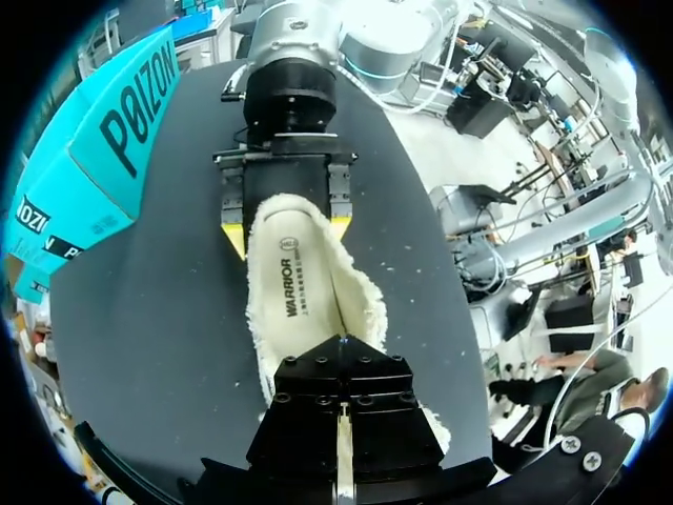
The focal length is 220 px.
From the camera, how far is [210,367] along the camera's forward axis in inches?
6.74

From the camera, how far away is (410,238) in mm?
272

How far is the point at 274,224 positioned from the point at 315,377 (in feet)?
0.496

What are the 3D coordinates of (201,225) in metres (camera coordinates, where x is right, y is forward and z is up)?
(-0.155, 0.208, 0.036)

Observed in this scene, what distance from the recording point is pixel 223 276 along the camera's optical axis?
0.660 ft

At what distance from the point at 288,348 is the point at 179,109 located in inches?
16.36

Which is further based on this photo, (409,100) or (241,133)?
(409,100)

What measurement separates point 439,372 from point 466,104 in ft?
7.121

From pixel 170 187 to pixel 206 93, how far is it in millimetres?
225

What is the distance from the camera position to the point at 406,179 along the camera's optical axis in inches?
11.88

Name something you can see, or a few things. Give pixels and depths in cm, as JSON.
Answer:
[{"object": "insole", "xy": [299, 305], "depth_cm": 18.5}]

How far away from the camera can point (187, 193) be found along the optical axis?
0.697ft

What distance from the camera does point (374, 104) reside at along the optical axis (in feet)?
1.146

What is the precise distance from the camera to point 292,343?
0.552 ft

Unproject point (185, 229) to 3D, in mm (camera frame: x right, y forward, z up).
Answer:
(-174, 201, 32)

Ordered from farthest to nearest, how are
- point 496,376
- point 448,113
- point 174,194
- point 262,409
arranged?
point 448,113, point 496,376, point 174,194, point 262,409

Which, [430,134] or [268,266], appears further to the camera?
[430,134]

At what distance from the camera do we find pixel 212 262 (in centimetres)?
20.2
